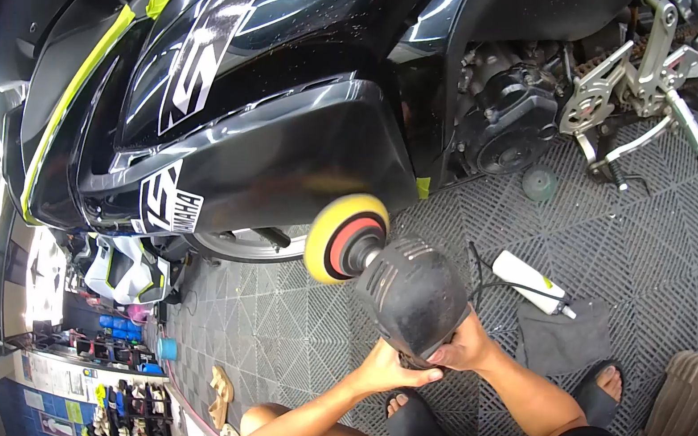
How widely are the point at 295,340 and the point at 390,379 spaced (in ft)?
2.50

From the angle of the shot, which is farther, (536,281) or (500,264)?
(500,264)

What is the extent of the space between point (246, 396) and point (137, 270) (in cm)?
139.0

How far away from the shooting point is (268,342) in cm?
108.5

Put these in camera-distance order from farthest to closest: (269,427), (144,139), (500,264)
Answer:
(500,264) → (269,427) → (144,139)

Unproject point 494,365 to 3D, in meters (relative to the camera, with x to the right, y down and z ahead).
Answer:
(0.174, 0.175, 0.259)

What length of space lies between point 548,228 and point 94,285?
3056 mm

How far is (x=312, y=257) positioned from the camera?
0.24m

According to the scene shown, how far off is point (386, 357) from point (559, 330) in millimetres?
388

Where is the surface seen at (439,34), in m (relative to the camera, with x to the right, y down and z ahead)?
(0.061, -0.124, 0.147)

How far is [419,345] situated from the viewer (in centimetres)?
19.2

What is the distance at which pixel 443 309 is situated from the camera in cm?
18.4

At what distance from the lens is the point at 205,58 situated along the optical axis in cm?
14.7

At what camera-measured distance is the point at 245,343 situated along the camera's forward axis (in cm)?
120.8

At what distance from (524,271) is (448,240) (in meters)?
0.23

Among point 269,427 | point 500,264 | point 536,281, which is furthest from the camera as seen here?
point 500,264

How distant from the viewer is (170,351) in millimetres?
2263

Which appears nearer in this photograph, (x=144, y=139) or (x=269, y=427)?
(x=144, y=139)

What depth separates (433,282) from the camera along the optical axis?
7.05 inches

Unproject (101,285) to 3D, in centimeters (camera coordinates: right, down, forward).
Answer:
(-219.8, 59.4, 163.4)

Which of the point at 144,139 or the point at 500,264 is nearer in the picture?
the point at 144,139

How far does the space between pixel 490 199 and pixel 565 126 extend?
15.10 inches

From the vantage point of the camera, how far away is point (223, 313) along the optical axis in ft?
4.86
